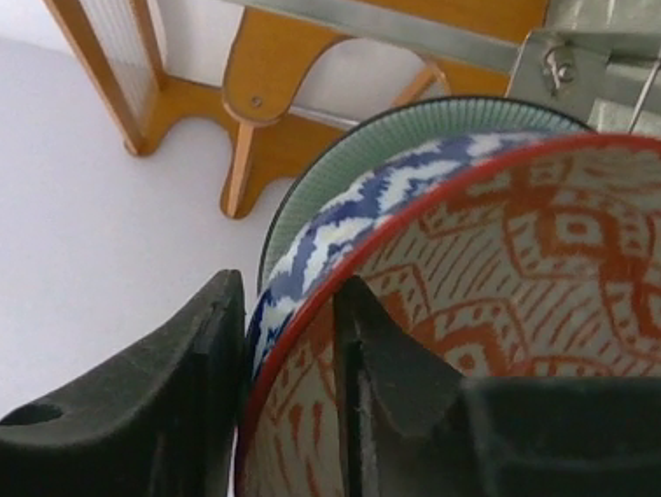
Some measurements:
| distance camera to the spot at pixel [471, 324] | 17 cm |
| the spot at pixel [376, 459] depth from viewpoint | 7 cm |
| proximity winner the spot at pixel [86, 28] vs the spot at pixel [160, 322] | the spot at pixel [86, 28] |
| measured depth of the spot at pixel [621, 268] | 17 cm |
